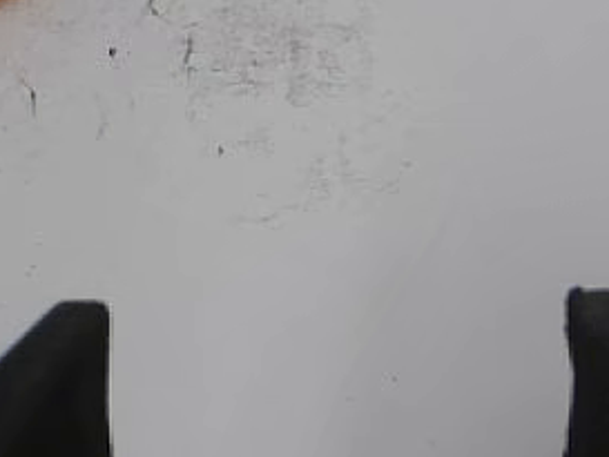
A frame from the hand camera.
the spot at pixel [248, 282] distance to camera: 36.1 cm
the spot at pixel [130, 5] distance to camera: 42.3 cm
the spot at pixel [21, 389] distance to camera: 9.8 cm
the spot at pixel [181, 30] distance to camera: 41.5 cm
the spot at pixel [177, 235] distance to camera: 37.1 cm
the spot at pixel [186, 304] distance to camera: 35.8 cm
